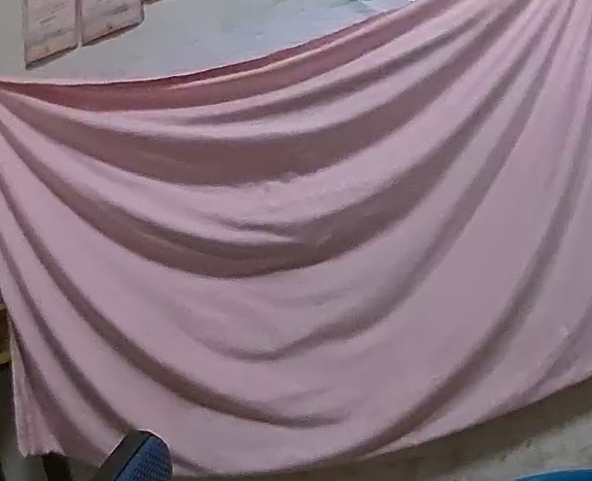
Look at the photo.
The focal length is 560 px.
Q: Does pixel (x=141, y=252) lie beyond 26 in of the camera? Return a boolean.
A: true
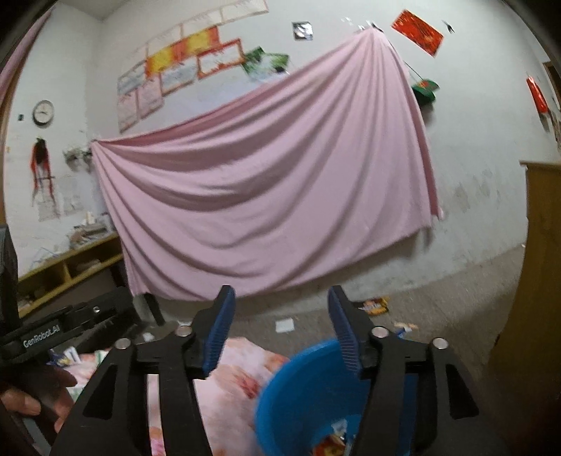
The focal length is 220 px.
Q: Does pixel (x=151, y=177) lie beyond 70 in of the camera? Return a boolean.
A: false
